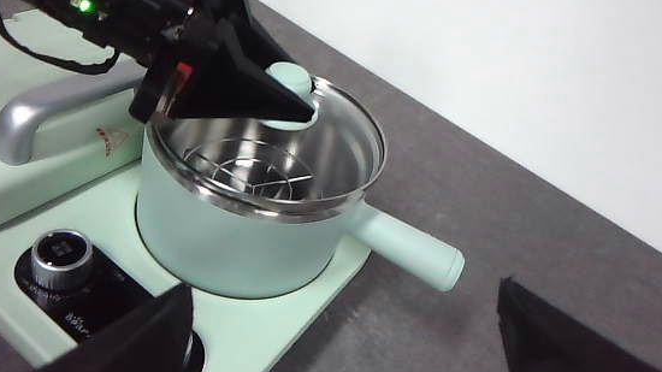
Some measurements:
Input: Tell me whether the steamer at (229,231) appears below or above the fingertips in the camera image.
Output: Above.
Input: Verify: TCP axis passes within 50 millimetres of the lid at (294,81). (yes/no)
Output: Yes.
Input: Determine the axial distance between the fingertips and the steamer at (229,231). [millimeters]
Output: About 183 millimetres.
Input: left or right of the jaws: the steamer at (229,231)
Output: Left.
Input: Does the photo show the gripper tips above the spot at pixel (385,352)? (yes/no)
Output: Yes.
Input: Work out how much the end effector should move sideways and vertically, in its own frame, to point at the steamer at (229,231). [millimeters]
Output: Left by 70 millimetres, then down by 79 millimetres.
